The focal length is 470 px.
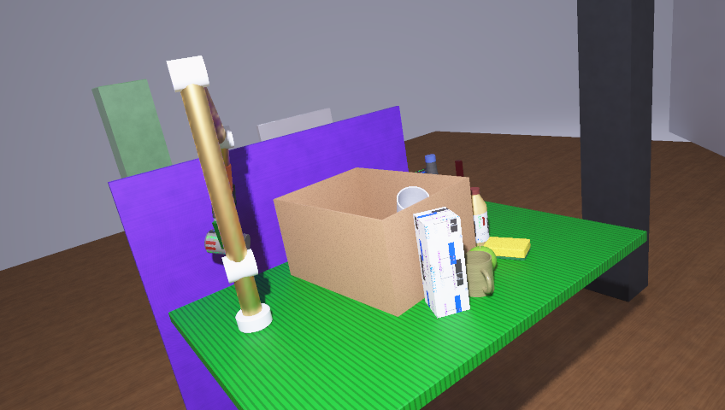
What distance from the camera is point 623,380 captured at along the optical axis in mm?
1831

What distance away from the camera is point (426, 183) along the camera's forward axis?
4.005 ft

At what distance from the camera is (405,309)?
1017 millimetres

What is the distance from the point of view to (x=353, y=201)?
1.412 metres

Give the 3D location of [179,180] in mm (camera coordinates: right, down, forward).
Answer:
(-531, -71, 1369)

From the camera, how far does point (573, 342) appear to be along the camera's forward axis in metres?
2.095

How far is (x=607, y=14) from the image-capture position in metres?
1.970

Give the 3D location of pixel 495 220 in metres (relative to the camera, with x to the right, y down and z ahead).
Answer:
(0.399, 0.047, 1.414)

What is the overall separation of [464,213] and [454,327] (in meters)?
0.302

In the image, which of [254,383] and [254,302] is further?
[254,302]

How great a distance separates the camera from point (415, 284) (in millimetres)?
1029

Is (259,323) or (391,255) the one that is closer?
(391,255)

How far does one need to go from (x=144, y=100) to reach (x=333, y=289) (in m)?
1.902

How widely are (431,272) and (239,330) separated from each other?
44.8 cm

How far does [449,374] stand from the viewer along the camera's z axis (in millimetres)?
809

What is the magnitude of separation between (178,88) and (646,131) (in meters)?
2.066

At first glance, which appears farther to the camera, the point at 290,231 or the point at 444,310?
the point at 290,231
